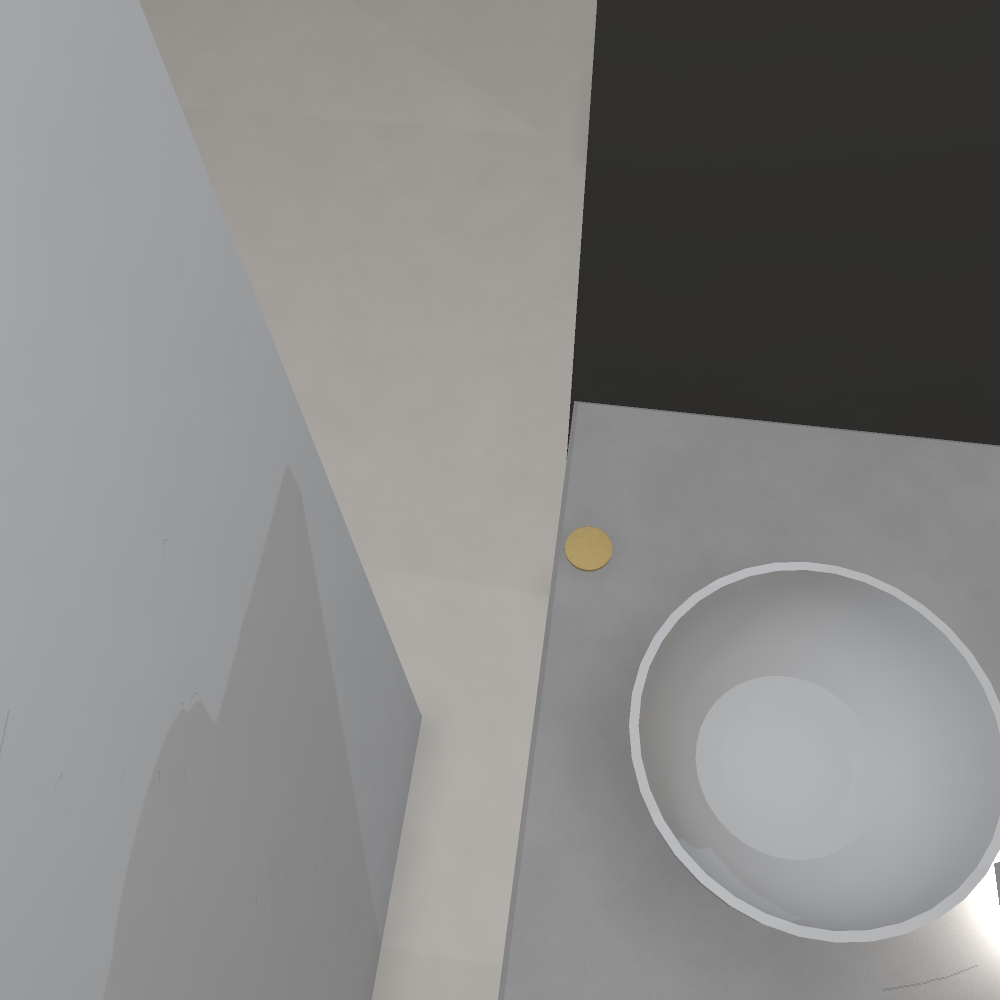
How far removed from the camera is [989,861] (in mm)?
287

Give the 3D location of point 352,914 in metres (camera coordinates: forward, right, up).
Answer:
(0.761, -0.114, -0.321)

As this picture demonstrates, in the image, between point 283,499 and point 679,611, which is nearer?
point 679,611

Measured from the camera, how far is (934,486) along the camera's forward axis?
1.295 ft

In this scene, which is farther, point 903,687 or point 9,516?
point 903,687

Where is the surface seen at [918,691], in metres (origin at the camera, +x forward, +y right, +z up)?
(0.335, 0.143, -0.065)

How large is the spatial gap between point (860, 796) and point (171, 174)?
0.309 metres

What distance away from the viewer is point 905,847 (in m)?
0.319

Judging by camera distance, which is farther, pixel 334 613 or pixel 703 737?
pixel 334 613

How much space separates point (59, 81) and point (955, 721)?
0.325m

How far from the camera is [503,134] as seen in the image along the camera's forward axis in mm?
1385

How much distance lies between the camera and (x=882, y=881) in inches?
12.29

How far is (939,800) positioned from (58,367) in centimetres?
30.0

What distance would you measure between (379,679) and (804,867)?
47.8 centimetres

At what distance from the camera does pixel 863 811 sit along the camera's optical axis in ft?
1.099

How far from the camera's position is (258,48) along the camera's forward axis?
147.9cm

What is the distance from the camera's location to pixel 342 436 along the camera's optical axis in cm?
117.0
